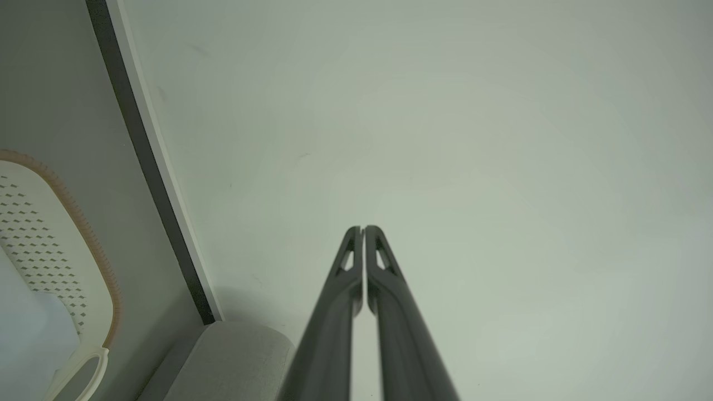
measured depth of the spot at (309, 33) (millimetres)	490
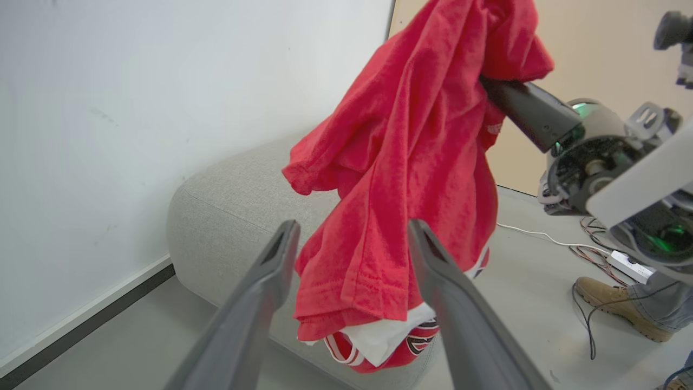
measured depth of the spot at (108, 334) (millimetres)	549
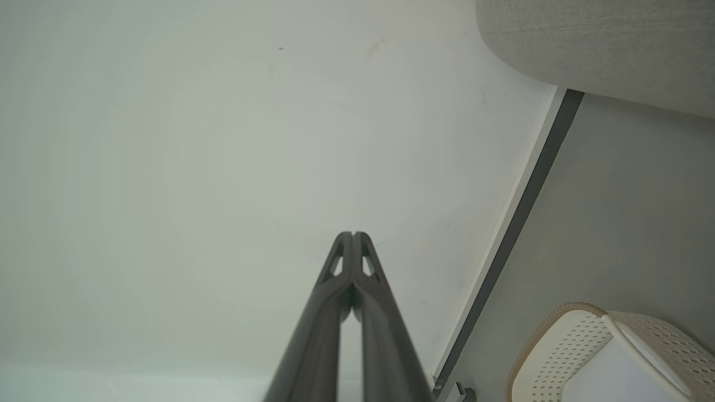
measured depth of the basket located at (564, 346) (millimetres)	456
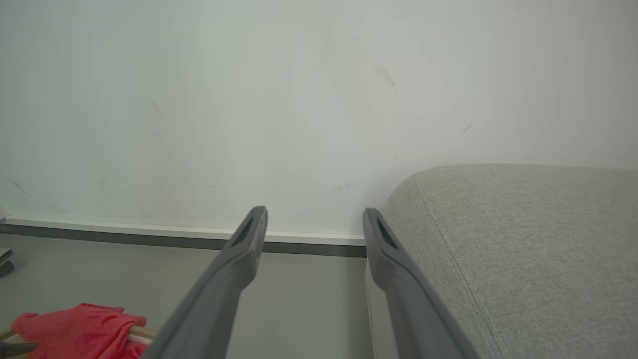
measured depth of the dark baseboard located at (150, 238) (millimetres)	658
